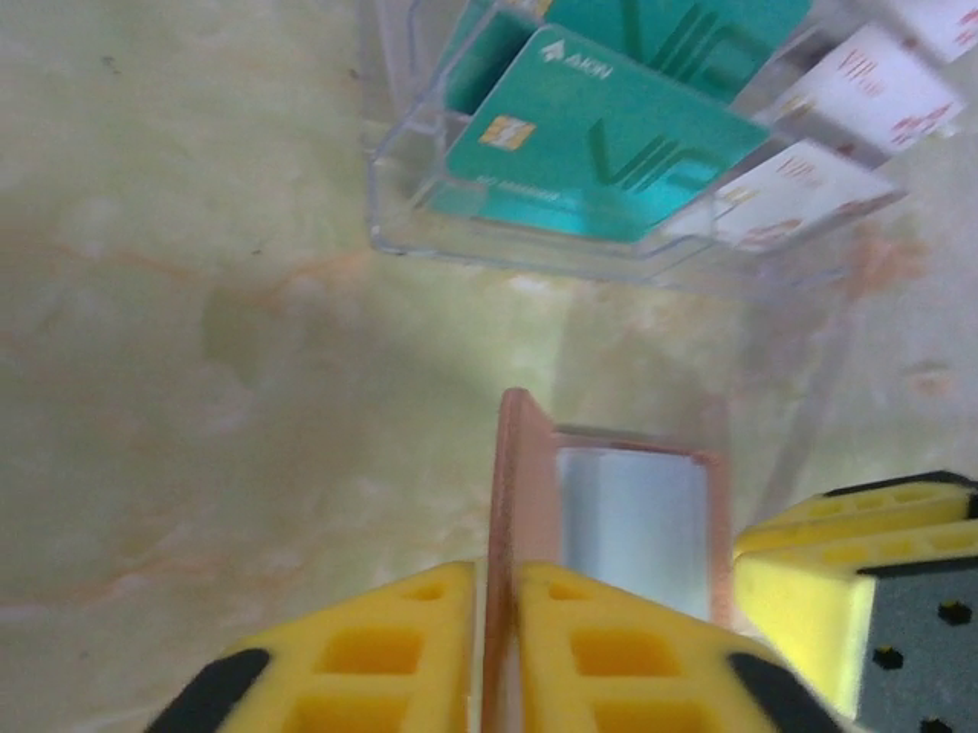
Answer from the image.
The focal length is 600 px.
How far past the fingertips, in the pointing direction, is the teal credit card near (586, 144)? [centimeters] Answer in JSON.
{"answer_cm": 8.6}
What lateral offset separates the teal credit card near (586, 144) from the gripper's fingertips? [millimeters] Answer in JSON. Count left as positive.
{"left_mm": -21}
